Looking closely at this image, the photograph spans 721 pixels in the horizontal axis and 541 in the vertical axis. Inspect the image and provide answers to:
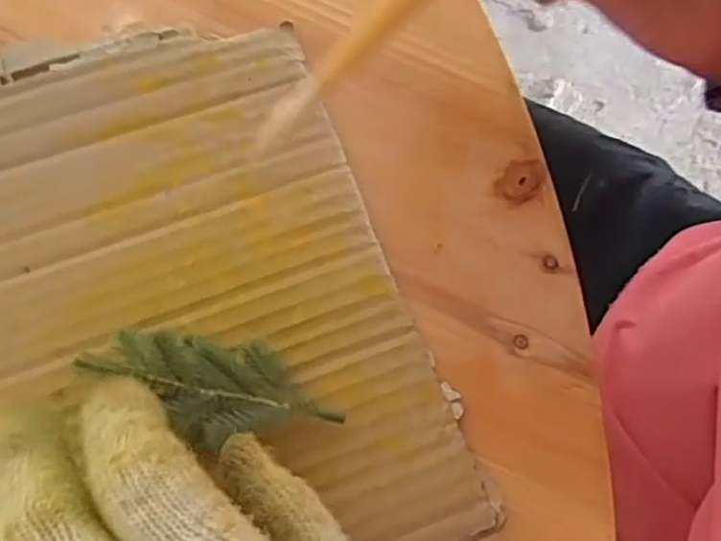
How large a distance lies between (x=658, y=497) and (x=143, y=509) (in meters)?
0.282

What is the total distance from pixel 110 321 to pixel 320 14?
0.535ft

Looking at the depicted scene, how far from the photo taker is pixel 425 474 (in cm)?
24.9

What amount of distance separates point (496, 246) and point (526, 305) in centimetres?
2.7

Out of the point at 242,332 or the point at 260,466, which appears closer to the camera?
the point at 260,466

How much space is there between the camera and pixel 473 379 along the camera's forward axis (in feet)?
0.877

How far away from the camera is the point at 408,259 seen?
0.916 ft

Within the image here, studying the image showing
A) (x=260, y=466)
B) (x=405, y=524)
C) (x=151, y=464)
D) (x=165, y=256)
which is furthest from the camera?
(x=165, y=256)

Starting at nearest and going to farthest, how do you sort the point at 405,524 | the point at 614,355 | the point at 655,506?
1. the point at 405,524
2. the point at 655,506
3. the point at 614,355

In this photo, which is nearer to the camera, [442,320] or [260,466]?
[260,466]

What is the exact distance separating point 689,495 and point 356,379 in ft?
0.631

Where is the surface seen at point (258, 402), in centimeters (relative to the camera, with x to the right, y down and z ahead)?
(-3.7, 4.7, 24.6)

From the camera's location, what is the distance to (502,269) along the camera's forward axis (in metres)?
0.279

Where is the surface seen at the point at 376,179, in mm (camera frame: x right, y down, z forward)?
(7, -38, 286)

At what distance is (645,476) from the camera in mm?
357

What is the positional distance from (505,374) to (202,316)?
0.120 meters

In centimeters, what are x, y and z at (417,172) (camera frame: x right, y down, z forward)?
(2.4, -4.2, 29.0)

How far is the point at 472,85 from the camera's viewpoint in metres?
0.301

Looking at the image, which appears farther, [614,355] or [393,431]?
[614,355]

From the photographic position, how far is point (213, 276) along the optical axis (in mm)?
270

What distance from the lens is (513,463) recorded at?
259 millimetres

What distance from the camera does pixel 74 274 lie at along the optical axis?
26.8cm

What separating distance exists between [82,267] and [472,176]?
0.163 m
